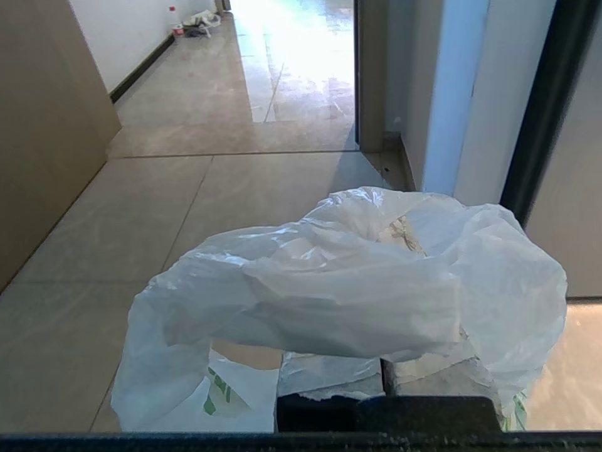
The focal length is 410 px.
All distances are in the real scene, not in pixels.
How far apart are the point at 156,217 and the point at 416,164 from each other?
797 mm

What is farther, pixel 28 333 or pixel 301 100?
pixel 301 100

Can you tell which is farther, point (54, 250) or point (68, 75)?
point (68, 75)

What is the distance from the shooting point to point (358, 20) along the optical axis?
1.195 m

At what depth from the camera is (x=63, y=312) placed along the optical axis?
3.339 ft

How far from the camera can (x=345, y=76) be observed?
1998mm

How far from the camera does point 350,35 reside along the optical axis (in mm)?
2482

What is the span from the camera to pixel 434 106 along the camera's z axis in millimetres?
905

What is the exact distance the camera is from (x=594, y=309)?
34.07 inches

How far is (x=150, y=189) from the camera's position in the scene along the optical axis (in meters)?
1.389

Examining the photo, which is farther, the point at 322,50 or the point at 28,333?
the point at 322,50

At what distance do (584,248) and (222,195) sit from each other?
1.001 metres

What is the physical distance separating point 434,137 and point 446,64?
17.5 centimetres

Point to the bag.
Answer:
[350,295]

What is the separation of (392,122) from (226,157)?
0.609 m

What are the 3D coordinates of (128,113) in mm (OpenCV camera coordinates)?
(-776, -509, 1874)

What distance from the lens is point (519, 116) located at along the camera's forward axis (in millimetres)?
658

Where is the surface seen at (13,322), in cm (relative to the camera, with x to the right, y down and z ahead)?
(-69.3, 23.2, 101.2)
